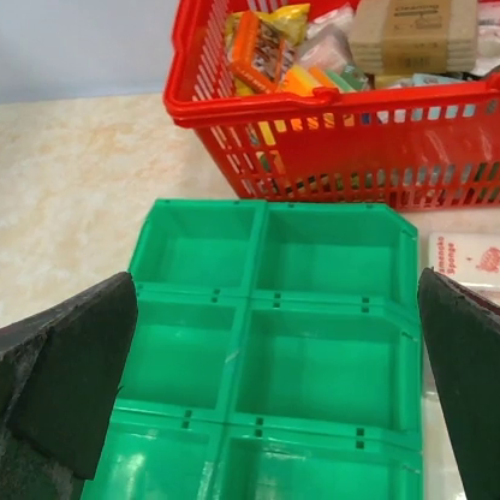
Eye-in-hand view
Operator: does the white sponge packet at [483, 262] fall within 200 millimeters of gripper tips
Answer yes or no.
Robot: no
